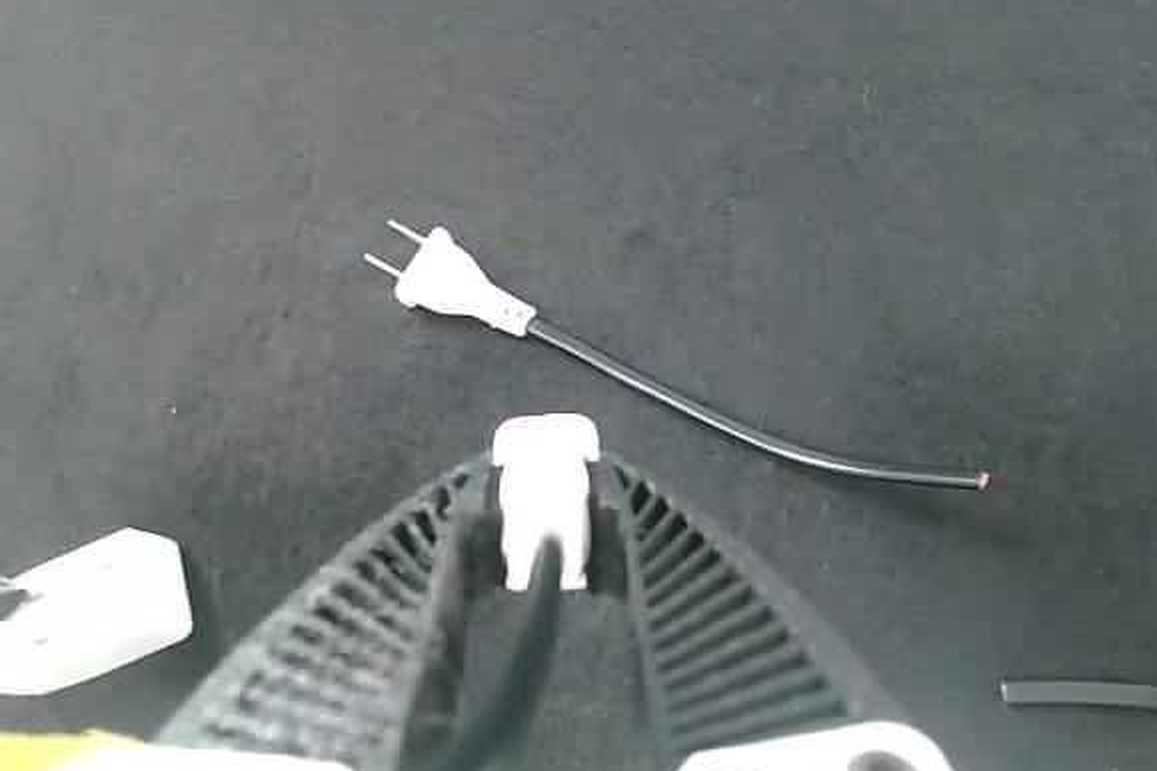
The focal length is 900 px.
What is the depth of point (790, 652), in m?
0.090
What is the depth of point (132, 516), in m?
0.262
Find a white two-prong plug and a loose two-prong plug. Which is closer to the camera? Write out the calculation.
White two-prong plug: pixel (546, 512), depth ≈ 12.4 cm
Loose two-prong plug: pixel (454, 276), depth ≈ 26.4 cm
Comparison: 12.4 < 26.4
Closer to the camera: white two-prong plug
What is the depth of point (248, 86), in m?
0.311
